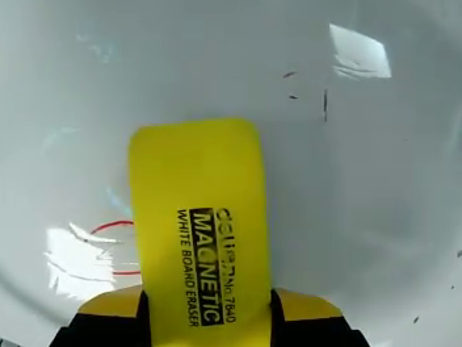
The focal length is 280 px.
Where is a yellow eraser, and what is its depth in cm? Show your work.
Position in the image: (196, 171)
Opposite edges: (141, 258), (267, 248)
Apparent size = √((267 − 141)² + (258 − 248)²) = 126 px
Actual size ≈ 4.5 cm
Depth = focal length × actual size / apparent size = 280 × 4.5 / 126 = 10.0 cm
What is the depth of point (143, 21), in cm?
13.2
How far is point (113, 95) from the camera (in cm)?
12.8
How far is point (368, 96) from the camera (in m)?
0.129
